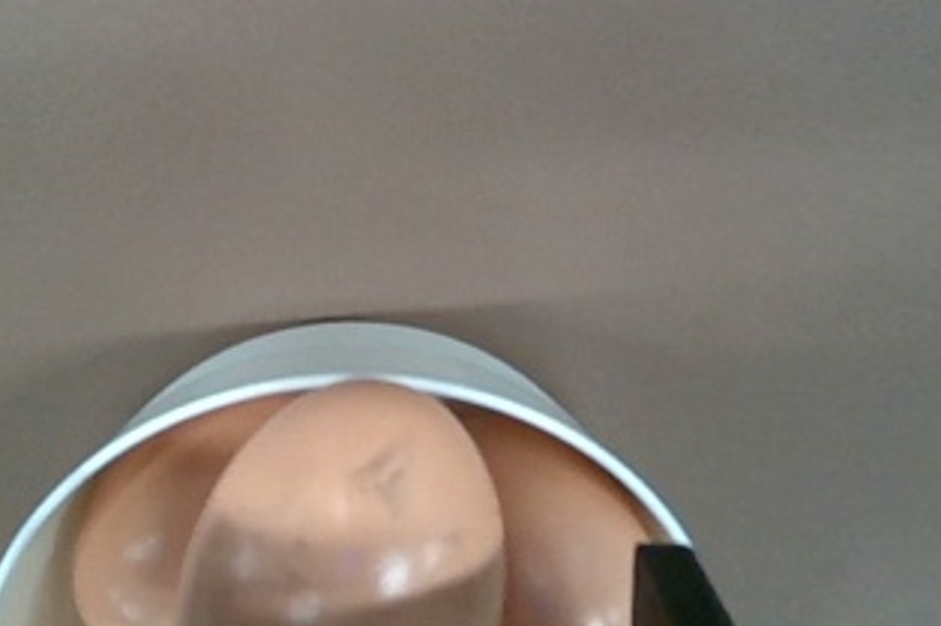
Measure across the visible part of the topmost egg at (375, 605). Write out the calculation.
Real size: about 4.4 cm
Opposite edges: (180, 592), (499, 614)
Apparent size = sqrt((499 - 180)^2 + (614 - 592)^2) = 320 px
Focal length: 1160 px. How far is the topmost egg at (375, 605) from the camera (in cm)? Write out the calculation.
Distance from the camera = focal length * real size / apparent size = 1160 * 4.4 / 320 = 15.9 cm
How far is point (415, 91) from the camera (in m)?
0.205
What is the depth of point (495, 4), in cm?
20.1
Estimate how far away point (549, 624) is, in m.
0.183
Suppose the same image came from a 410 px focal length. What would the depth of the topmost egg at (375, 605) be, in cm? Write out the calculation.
Distance from the camera = focal length * real size / apparent size = 410 * 4.4 / 320 = 5.6 cm
